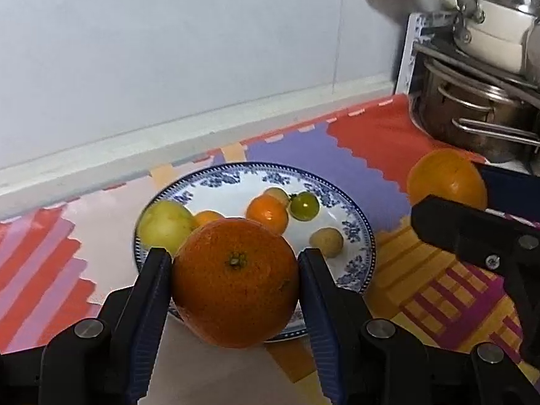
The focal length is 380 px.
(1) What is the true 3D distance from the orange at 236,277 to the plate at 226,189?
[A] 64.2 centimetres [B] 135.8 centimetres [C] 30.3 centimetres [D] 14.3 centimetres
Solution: [C] 30.3 centimetres
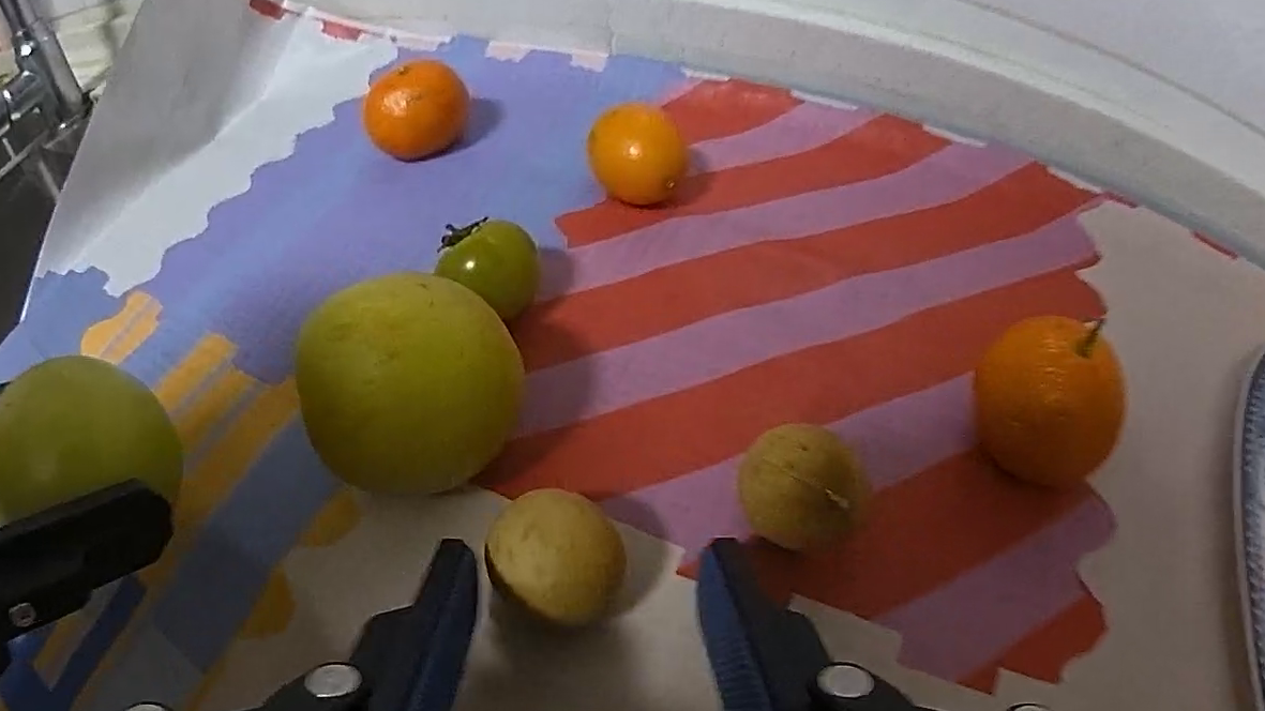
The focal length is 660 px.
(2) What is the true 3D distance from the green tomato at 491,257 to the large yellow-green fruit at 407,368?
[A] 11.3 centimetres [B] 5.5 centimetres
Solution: [B] 5.5 centimetres
